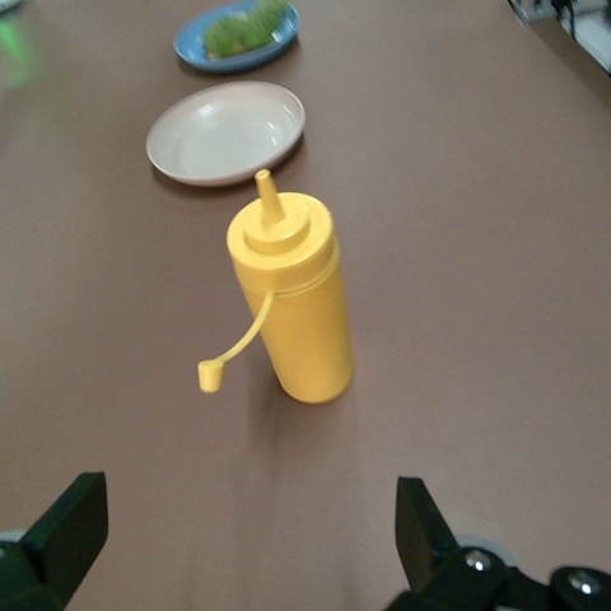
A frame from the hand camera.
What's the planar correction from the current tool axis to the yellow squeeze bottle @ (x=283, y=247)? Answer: right by 0.9 cm, then up by 8.0 cm
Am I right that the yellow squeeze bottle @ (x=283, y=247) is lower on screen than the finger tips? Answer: no
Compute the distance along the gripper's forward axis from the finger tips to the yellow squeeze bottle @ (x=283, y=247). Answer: 11.0 cm
